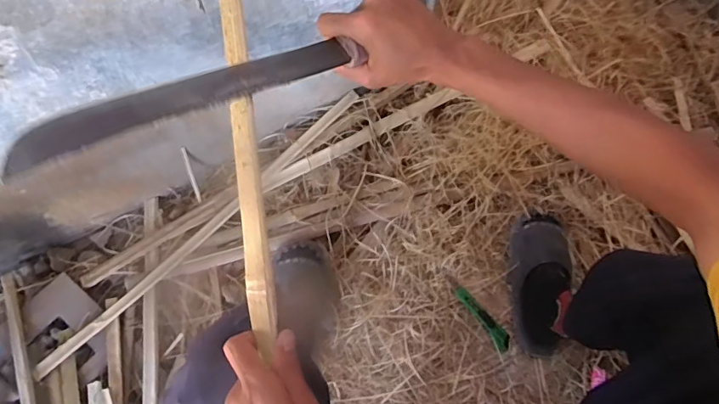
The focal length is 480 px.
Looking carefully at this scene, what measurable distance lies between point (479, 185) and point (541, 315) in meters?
0.283

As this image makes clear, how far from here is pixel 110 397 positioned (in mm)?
897

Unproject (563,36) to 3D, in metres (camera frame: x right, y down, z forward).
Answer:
(0.453, -0.370, 1.070)

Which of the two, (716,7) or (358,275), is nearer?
(358,275)

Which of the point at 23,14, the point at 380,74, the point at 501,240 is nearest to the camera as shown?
the point at 380,74

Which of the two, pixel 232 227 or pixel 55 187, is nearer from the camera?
pixel 55 187

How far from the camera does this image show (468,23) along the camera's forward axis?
1.103 meters

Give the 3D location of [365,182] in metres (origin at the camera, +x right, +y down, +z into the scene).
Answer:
(0.014, -0.041, 1.030)

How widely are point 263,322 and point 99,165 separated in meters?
0.673

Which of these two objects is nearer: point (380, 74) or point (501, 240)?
point (380, 74)

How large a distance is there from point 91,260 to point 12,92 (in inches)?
18.65

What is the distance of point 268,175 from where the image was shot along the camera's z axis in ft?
3.429

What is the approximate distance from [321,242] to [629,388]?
56.4cm

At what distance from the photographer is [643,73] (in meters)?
1.054

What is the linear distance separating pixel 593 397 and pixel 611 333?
11.0 centimetres

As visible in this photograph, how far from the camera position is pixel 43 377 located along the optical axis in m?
0.925

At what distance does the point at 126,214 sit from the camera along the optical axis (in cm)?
109.0

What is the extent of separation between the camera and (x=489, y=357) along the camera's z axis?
92.9cm

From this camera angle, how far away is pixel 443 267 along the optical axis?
3.196 ft

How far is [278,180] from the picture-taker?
1044 millimetres

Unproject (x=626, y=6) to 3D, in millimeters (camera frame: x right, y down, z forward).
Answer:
(616, -452, 1108)

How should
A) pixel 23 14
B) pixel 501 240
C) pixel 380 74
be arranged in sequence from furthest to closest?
pixel 501 240 → pixel 23 14 → pixel 380 74

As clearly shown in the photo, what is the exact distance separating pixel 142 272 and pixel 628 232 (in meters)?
0.994
